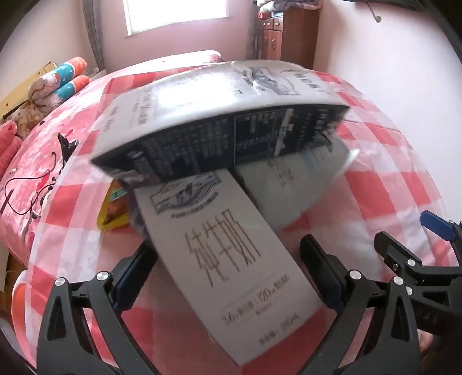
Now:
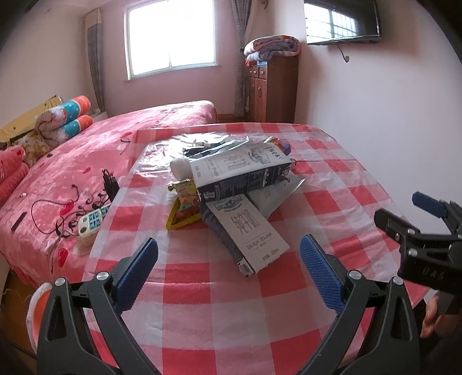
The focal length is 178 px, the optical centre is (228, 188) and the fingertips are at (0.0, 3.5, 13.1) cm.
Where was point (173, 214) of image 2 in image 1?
[107, 204]
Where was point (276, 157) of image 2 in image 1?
[312, 89]
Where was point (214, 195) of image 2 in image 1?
[140, 175]
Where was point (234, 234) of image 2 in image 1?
[191, 288]
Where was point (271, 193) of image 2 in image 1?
[294, 176]
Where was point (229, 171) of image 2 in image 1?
[178, 111]
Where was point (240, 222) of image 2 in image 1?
[208, 251]
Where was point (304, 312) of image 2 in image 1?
out of view
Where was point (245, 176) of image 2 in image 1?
[225, 125]
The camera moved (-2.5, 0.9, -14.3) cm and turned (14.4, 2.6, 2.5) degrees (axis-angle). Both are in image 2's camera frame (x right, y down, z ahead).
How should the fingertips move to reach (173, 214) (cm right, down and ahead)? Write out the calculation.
Match in image 1: (107, 204)
Lens distortion: too large to triangulate
Depth by eye ≈ 25.7 cm
Right of the camera ≈ -8.3 cm
Down from the camera ≈ 3.9 cm
Offset = (right, down, depth) - fingertips = (-8.3, 3.9, 25.7) - (0.0, 3.5, 13.1) = (-8.3, 0.4, 12.6) cm
Is that point where the fingertips would close? no
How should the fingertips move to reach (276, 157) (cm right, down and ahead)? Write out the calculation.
Match in image 1: (312, 89)
Lens distortion: too large to triangulate
Depth by eye ≈ 23.1 cm
Right of the camera ≈ 6.5 cm
Down from the camera ≈ -4.1 cm
Offset = (right, down, depth) - fingertips = (6.5, -4.1, 23.1) - (0.0, 3.5, 13.1) = (6.5, -7.6, 10.0) cm
Is that point where the fingertips would close? no
